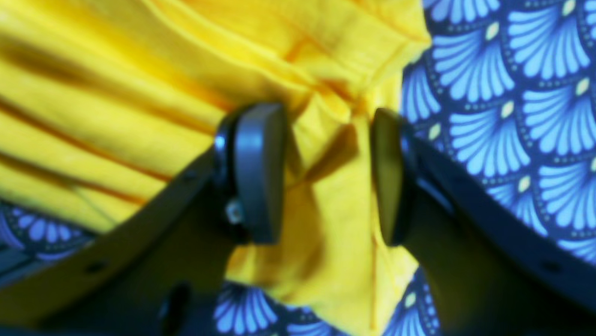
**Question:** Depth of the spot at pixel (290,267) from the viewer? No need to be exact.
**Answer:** 5 inches.

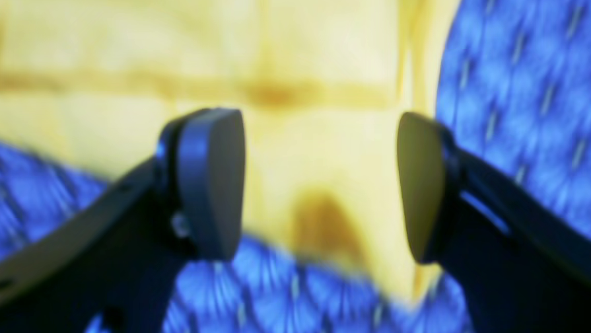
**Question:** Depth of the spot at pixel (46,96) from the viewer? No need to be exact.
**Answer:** 7 inches.

